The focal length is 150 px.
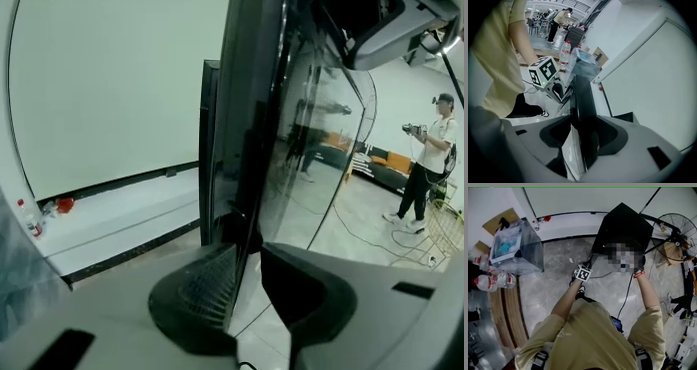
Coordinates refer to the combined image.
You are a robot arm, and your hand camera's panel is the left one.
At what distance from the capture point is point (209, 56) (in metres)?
0.822

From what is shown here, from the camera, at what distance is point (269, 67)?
0.063 metres

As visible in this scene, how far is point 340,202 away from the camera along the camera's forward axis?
5.648 feet

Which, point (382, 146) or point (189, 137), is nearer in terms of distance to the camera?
point (189, 137)

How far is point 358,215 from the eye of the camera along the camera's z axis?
5.006 ft

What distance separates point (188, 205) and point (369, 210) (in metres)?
2.249

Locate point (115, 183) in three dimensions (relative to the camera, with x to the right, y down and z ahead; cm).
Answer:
(-81.5, 0.4, 93.6)

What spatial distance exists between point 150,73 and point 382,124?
4.014m

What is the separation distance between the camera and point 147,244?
97.2cm

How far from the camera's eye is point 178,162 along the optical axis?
1083 mm

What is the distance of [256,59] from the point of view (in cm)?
6.4

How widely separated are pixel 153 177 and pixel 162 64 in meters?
0.776

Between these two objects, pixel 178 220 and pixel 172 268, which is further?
pixel 178 220

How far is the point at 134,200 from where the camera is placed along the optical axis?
0.885m

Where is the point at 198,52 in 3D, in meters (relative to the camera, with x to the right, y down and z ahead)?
(-0.242, -0.858, 0.765)

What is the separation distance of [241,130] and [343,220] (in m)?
1.909

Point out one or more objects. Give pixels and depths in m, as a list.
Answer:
- fridge door (270, 111): 0.073 m

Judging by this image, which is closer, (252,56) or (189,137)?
(252,56)
